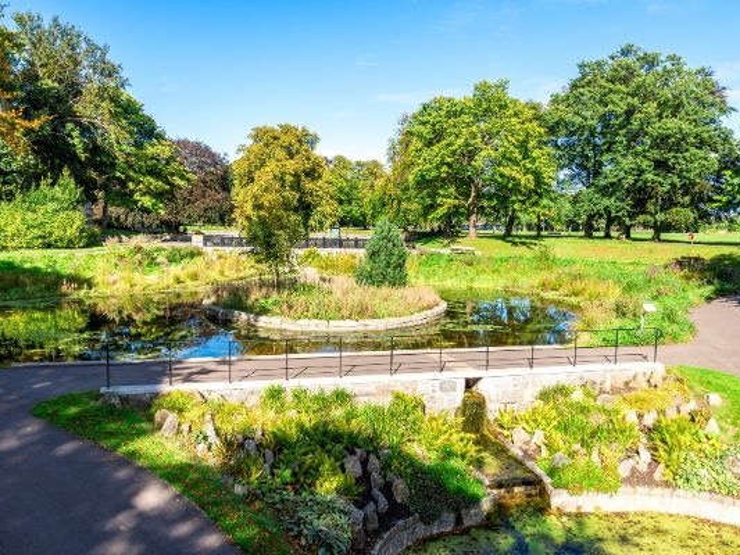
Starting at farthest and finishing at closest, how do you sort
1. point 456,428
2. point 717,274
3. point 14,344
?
point 717,274
point 14,344
point 456,428

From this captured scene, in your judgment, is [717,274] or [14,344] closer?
[14,344]

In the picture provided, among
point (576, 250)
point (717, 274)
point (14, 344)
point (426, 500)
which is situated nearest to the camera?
point (426, 500)

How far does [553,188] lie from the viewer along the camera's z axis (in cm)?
6219

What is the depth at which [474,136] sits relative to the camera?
5400 centimetres

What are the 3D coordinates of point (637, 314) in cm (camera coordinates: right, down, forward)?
(1281, 176, 2616)

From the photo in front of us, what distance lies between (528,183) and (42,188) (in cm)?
4259

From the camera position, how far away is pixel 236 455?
1142 cm

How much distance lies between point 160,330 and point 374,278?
12.0 meters

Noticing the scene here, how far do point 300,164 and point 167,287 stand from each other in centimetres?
1297

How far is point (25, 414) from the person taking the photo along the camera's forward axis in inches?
496

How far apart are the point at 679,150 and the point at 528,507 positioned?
5132 centimetres

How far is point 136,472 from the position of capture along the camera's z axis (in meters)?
10.4

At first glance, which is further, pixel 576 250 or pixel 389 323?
pixel 576 250

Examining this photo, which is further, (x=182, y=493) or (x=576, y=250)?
(x=576, y=250)

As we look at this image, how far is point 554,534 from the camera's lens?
1160 centimetres

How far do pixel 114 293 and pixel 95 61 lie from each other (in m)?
32.5

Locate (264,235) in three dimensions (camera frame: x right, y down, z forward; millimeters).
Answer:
(-5484, -2194, 27619)

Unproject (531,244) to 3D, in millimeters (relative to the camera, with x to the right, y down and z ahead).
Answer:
(16273, -3304, 54958)

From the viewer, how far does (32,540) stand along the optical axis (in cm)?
820

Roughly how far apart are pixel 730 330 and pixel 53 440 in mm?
25625

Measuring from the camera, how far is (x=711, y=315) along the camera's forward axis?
26.6m

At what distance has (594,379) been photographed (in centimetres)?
1723
